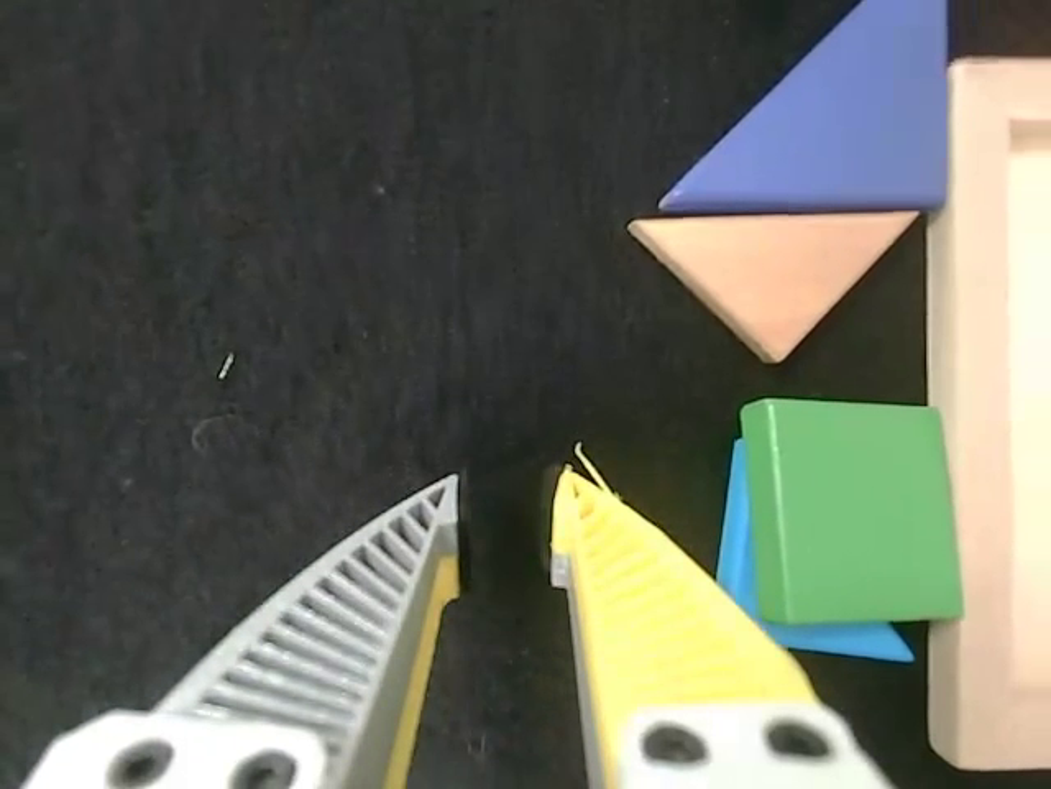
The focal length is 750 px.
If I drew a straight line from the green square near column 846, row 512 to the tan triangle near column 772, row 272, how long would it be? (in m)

Roughly 0.041 metres in a straight line.

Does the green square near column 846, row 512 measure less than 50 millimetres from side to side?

yes

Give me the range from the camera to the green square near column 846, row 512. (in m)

Around 0.122 metres.

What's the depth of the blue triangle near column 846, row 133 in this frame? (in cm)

The depth is 12.7 centimetres.

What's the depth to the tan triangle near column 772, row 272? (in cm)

It's about 12.5 centimetres away.

